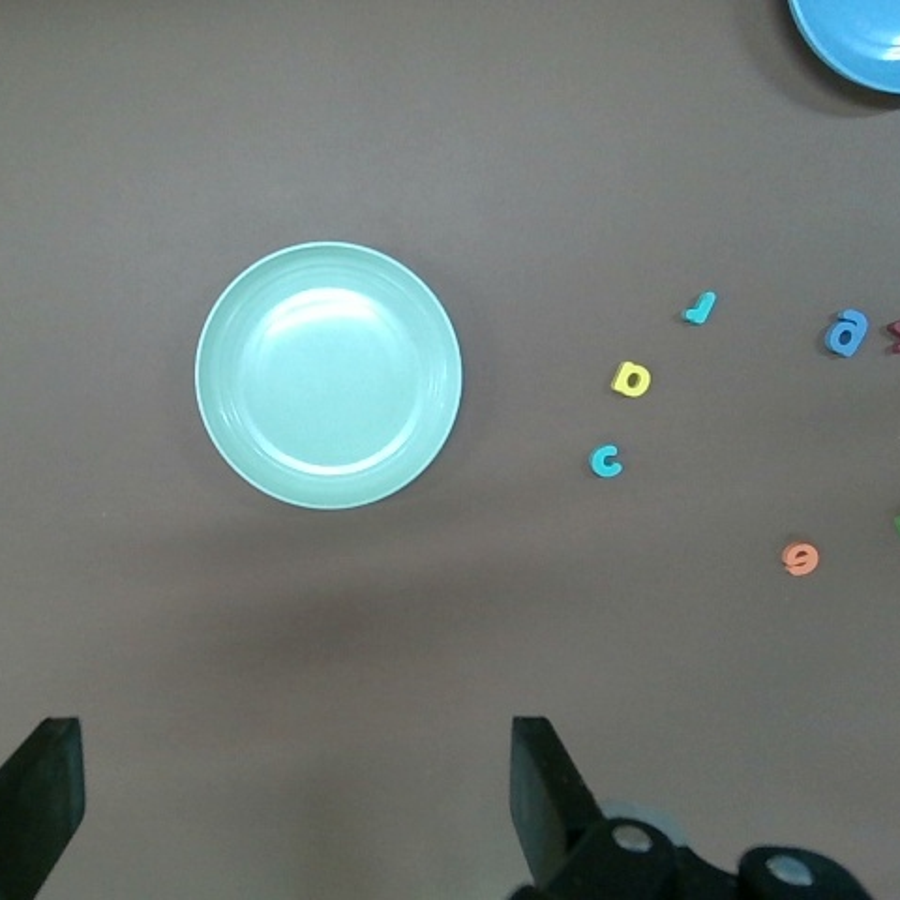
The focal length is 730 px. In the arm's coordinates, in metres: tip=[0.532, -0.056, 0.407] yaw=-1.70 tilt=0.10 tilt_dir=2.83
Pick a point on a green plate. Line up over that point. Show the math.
Green plate: pixel (329, 351)
Where the gripper would land: (340, 443)
Gap right in the image ~ -0.007 m
Gap up in the image ~ 0.071 m
Image right, in the arm's axes = (cos(yaw), sin(yaw)) = (cos(-1.70), sin(-1.70)) = (-0.129, -0.992)
Image up, in the arm's axes = (-sin(yaw), cos(yaw)) = (0.992, -0.129)
Move = gap right * image right + gap up * image up = -0.007 * (-0.129, -0.992) + 0.071 * (0.992, -0.129) = (0.071, -0.002) m
New position = tip + move = (0.532, -0.056) + (0.071, -0.002) = (0.603, -0.058) m
Length of the move = sqrt(0.071**2 + (-0.002)**2) = 0.071 m
Lined up to begin with (within 0.02 m)? 0.071 >= 0.02, so no
